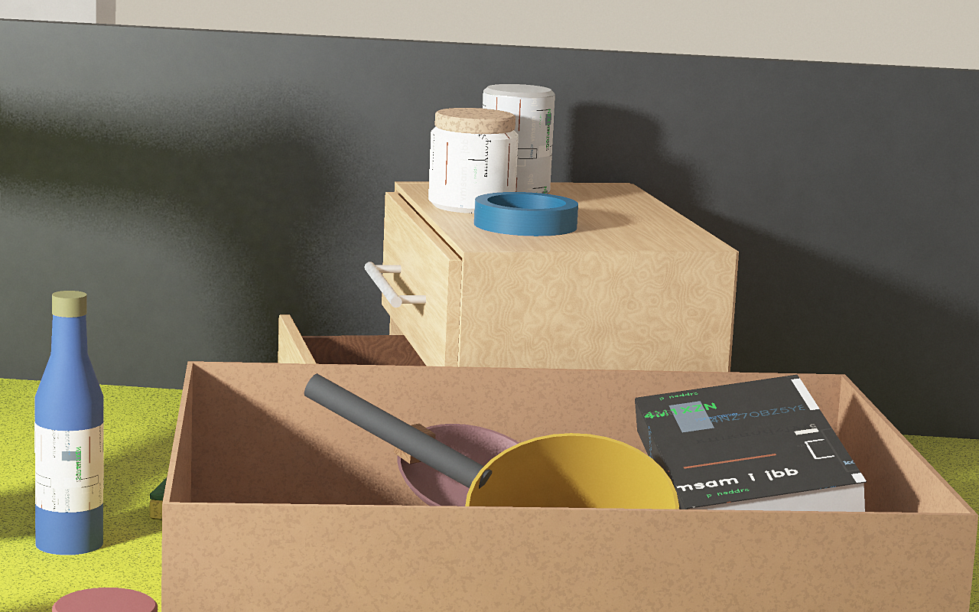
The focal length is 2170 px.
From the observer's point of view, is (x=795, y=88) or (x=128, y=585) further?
(x=795, y=88)

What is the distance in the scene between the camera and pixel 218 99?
7.869 ft

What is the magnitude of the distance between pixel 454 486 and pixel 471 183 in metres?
0.372

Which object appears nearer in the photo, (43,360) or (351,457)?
(351,457)

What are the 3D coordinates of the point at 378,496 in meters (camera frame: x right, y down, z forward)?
(-0.101, 0.173, 1.982)

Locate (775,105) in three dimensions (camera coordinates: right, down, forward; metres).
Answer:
(0.311, -0.218, 2.355)

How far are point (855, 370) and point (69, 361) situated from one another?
928 mm

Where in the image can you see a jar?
(471, 157)

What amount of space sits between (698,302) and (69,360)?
577mm

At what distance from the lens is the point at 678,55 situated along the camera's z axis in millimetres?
2355

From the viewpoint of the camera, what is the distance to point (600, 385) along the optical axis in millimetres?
1976

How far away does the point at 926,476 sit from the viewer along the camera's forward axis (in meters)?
1.728

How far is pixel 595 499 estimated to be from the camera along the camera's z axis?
72.05 inches

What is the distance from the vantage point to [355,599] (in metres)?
1.584

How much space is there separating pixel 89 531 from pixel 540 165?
24.08 inches

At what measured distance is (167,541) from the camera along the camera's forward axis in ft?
5.121

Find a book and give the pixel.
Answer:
[749, 448]

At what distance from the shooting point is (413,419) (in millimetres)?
1968
